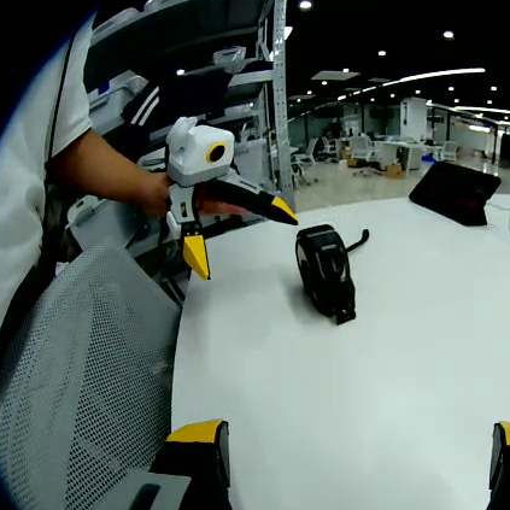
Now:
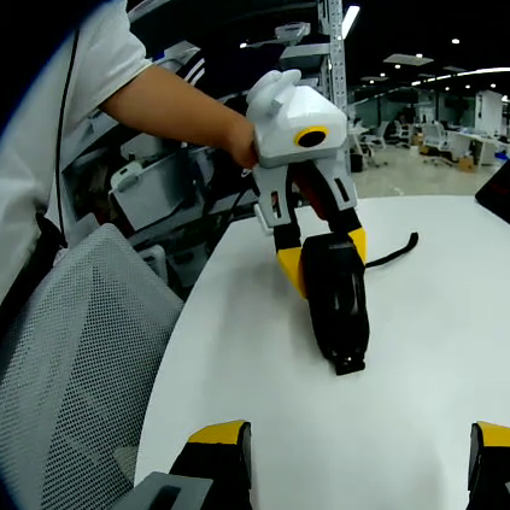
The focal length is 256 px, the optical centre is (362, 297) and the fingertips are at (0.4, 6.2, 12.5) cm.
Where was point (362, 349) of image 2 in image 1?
[352, 304]
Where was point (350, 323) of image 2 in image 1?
[342, 283]
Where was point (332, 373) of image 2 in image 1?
[332, 323]
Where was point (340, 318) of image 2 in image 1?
[335, 280]
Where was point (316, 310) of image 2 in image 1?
[315, 279]
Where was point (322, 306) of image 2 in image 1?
[318, 277]
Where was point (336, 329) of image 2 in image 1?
[331, 292]
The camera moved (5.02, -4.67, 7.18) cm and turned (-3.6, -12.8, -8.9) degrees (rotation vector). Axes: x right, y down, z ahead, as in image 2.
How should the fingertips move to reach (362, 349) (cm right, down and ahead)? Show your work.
Same point in image 1: (352, 304)
Lens distortion: small
Corrected for the turn = (352, 304) rotated by (3.6, 12.8, 8.9) degrees = (410, 291)
Disparity in y = 291 - 349 = -58 px
Pixels from centre = 291 - 297 = -6 px
Depth = (focal length · move down - pixels from centre · move ahead) / disparity = (256 · (-4.67) - (-6) · 7.18) / (-58) = (-1195.52 - (-43.08)) / (-58) = -1152.44 / (-58) = 19.9 cm
Right of the camera = (x - centre x) · depth / focal length = (362 - 362) · 19.9 / 256 = 0.0 cm
Down from the camera = (y - centre y) · depth / focal length = (349 - 297) · 19.9 / 256 = 4.0 cm
From the fingertips = (right, down, depth) - fingertips = (0.0, 4.0, 19.9) - (0.4, 6.2, 12.5) = (-0.4, -2.2, 7.4) cm
Is that point where the fingertips would close? no
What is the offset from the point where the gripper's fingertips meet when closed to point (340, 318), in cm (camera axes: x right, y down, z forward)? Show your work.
Same point in image 1: (335, 280)
Lens distortion: small
Corrected for the turn = (335, 280) rotated by (3.6, 12.8, 8.9) degrees = (396, 264)
Disparity in x = 396 - 340 = 56 px
Pixels from centre = 396 - 362 = 34 px
Depth = (focal length · move right - pixels from centre · move ahead) / disparity = (256 · 5.02 - 34 · 7.18) / 56 = (1285.12 - 244.12) / 56 = 1041 / 56 = 18.6 cm
Right of the camera = (x - centre x) · depth / focal length = (340 - 362) · 18.6 / 256 = -1.6 cm
Down from the camera = (y - centre y) · depth / focal length = (318 - 297) · 18.6 / 256 = 1.5 cm
From the fingertips = (right, down, depth) - fingertips = (-1.6, 1.5, 18.6) - (0.4, 6.2, 12.5) = (-2.0, -4.7, 6.1) cm
Is that point where the fingertips would close? no
